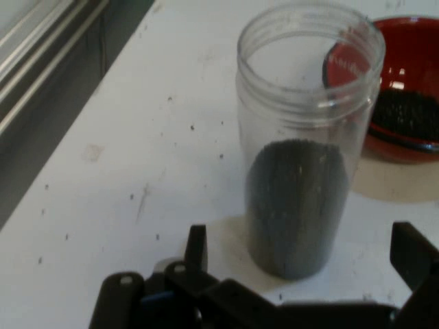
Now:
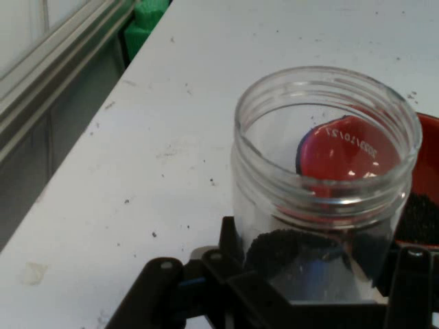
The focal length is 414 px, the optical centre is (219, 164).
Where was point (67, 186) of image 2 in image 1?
[118, 83]
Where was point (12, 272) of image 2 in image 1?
[75, 151]
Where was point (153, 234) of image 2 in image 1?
[192, 127]
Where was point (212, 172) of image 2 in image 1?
hidden
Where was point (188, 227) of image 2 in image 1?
[222, 123]
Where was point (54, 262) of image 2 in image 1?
[109, 145]
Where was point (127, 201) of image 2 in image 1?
[170, 98]
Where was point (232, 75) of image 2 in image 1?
out of view
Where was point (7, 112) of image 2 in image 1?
[65, 13]
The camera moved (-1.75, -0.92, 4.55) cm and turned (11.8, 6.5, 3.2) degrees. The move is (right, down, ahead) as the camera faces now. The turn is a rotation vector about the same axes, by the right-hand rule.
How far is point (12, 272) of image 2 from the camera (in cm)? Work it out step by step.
Match in image 1: (75, 151)
Lens distortion: small
Without the rotation = (75, 151) rotated by (-11.8, -6.5, -3.2) degrees = (19, 249)
Shift in y = 249 - 272 = -23 px
Pixels from centre = 249 - 164 = 85 px
Depth = (focal length · move down - pixels from centre · move ahead) / shift = (414 · (-0.92) - 85 · 4.55) / (-23) = (-380.88 - 386.75) / (-23) = -767.63 / (-23) = 33.4 cm
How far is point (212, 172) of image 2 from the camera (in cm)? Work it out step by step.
Match in image 1: hidden, so can't triangulate
Estimated depth ≈ 40.7 cm
